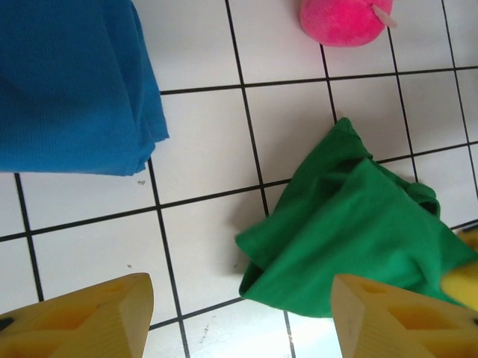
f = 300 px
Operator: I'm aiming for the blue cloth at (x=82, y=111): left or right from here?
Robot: left
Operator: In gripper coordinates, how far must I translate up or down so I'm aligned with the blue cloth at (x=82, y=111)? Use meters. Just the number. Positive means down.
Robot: -0.029
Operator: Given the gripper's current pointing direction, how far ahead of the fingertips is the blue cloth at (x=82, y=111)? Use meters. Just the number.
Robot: 0.118
